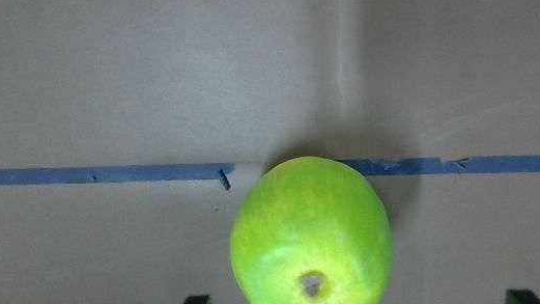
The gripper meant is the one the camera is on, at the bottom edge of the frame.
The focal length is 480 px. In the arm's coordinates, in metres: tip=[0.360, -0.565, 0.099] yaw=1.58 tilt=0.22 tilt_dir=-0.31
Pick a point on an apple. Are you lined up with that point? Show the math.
Apple: at (312, 239)
Going straight down, the gripper lands at: (355, 236)
Gap right in the image ~ -0.017 m
Gap up in the image ~ -0.001 m
Image right, in the arm's axes = (cos(yaw), sin(yaw)) = (cos(1.58), sin(1.58)) = (-0.009, 1.000)
Image up, in the arm's axes = (-sin(yaw), cos(yaw)) = (-1.000, -0.009)
Move = gap right * image right + gap up * image up = -0.017 * (-0.009, 1.000) + (-0.001) * (-1.000, -0.009) = (0.001, -0.017) m
New position = tip + move = (0.360, -0.565) + (0.001, -0.017) = (0.361, -0.582) m
Distance to move = sqrt(0.001**2 + (-0.017)**2) = 0.017 m
Lined up (within 0.02 m)? 0.017 < 0.02, so yes
